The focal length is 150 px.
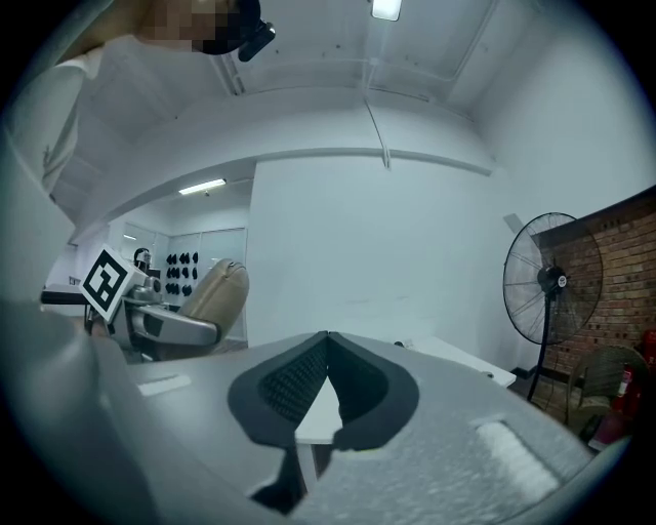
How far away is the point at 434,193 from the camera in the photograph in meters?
0.967

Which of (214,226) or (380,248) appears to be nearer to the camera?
(380,248)

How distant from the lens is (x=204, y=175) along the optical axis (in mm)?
1064

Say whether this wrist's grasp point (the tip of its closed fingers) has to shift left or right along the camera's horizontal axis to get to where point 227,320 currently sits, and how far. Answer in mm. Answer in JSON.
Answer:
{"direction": "left", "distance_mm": 119}

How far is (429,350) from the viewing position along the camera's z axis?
2.199ft

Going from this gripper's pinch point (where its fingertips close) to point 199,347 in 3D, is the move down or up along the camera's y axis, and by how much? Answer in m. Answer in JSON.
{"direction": "down", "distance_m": 0.042}

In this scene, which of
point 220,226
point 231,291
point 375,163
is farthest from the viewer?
point 220,226

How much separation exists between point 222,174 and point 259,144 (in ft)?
1.425

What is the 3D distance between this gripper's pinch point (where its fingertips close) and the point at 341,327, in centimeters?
82.7

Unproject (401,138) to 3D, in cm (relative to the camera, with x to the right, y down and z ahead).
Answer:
(57.6, -96.6, 98.2)

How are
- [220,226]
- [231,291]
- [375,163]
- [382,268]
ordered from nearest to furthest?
[231,291] < [382,268] < [375,163] < [220,226]

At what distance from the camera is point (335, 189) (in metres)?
0.976

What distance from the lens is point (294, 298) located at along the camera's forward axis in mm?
884

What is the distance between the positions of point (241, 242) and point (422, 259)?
310.7cm

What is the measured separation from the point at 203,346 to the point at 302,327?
79.1 cm

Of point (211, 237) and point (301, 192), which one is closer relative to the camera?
point (301, 192)

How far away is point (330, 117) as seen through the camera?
102.2 cm

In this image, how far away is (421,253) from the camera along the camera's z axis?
2.972 ft

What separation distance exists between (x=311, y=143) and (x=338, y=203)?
535mm

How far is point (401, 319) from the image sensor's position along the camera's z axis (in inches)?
33.58

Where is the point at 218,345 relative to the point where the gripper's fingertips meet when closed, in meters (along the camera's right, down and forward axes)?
(-0.123, 0.048, 0.041)

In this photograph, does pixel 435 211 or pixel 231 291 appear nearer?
pixel 231 291

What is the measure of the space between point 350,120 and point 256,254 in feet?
4.219

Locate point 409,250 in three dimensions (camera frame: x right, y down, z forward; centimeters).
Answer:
(50.8, -6.0, 91.1)

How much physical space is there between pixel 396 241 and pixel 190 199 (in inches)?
180.24

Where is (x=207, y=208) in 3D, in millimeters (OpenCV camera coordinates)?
(-2757, -1172, 2902)

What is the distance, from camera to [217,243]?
2881 mm
